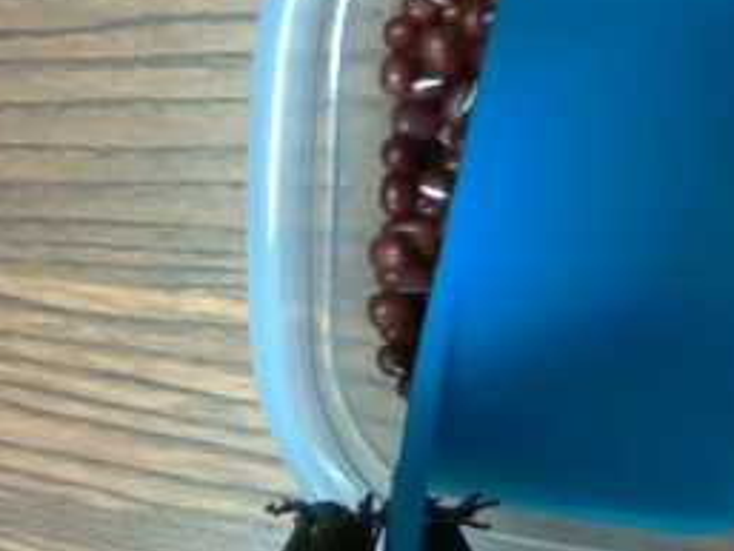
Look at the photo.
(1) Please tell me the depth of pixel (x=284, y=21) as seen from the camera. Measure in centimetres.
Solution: 11.4 centimeters from the camera.
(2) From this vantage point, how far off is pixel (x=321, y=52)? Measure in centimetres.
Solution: Its depth is about 11.8 centimeters.
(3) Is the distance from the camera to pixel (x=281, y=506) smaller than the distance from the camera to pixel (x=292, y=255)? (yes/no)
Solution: No.
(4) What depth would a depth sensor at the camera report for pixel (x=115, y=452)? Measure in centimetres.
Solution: Somewhere near 22.0 centimeters.
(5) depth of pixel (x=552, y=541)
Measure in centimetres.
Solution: Maybe 20.4 centimeters.
